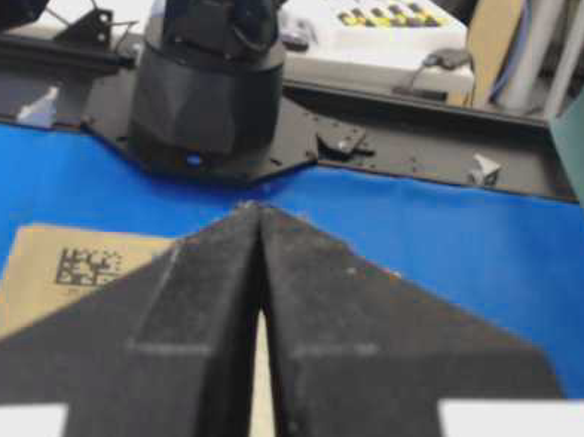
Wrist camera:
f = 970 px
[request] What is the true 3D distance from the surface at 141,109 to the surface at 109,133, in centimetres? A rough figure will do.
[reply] 3 cm or so.
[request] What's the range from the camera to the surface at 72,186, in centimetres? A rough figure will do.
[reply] The surface at 72,186 sits about 74 cm away.
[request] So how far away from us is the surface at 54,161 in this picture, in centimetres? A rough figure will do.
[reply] It's 77 cm away.
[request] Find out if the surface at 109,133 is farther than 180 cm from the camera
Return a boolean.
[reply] false
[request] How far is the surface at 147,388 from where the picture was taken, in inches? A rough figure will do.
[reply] Roughly 3 in from the viewpoint.
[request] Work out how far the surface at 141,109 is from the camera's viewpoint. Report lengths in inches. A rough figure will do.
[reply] The depth is 32 in.
